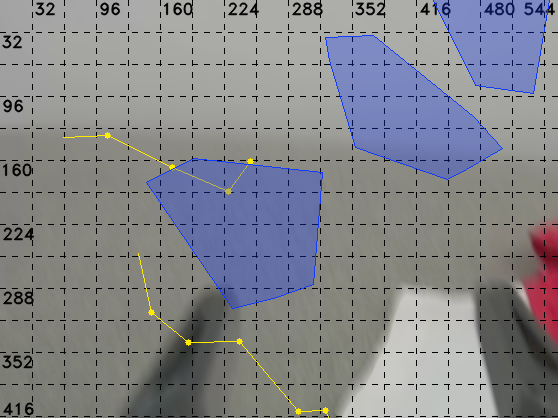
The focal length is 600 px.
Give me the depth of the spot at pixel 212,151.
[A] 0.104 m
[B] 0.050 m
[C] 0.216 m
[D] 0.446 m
[D] 0.446 m
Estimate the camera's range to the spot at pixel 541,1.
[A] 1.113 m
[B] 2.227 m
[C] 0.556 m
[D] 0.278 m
[C] 0.556 m
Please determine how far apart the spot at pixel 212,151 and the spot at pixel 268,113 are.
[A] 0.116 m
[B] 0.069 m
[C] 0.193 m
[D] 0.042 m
[C] 0.193 m
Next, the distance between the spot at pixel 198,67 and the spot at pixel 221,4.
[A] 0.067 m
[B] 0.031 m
[A] 0.067 m
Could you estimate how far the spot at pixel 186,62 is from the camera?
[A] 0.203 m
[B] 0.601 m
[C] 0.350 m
[B] 0.601 m
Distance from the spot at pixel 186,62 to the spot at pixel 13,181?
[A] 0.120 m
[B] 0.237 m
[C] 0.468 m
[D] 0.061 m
[B] 0.237 m
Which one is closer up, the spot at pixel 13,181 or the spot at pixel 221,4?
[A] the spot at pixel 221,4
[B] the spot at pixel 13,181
[B] the spot at pixel 13,181
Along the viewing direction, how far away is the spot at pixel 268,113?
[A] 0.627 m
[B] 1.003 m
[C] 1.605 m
[A] 0.627 m
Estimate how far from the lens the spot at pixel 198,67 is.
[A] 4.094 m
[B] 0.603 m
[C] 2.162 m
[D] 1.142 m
[B] 0.603 m
